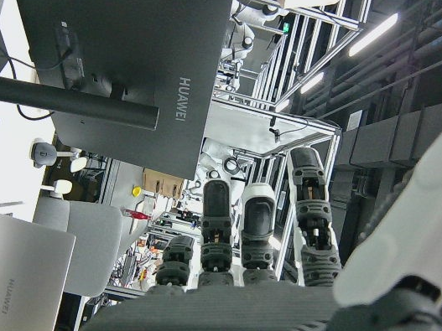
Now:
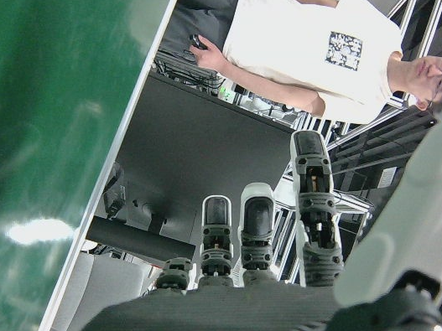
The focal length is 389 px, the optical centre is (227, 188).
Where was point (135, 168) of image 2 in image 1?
[88, 30]
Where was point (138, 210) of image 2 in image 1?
[99, 85]
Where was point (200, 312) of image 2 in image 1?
on the gripper
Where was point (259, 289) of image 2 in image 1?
on the gripper
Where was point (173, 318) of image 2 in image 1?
on the gripper
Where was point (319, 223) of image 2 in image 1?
moved
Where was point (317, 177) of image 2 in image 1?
moved
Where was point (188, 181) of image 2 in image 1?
[141, 34]
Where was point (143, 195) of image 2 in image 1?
[100, 65]
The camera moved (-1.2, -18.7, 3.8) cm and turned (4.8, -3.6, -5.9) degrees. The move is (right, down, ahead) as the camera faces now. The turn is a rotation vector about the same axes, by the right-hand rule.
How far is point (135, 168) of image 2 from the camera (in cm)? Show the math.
Match in image 1: (88, 30)
Lens distortion: small
Without the rotation = (88, 30) rotated by (-4.8, 3.6, 5.9) degrees = (133, 58)
Parallax in y = 58 - 168 = -110 px
Pixels from centre = 58 - 188 = -130 px
Depth = (focal length · move down - pixels from centre · move ahead) / parallax = (389 · (-18.7) - (-130) · 3.8) / (-110) = (-7274.3 - (-494)) / (-110) = -6780.3 / (-110) = 61.6 cm
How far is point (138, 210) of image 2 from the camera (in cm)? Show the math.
Match in image 1: (99, 85)
Lens distortion: small
Without the rotation = (99, 85) rotated by (-4.8, 3.6, 5.9) degrees = (137, 110)
Parallax in y = 110 - 210 = -100 px
Pixels from centre = 110 - 188 = -78 px
Depth = (focal length · move down - pixels from centre · move ahead) / parallax = (389 · (-18.7) - (-78) · 3.8) / (-100) = (-7274.3 - (-296.4)) / (-100) = -6977.9 / (-100) = 69.8 cm
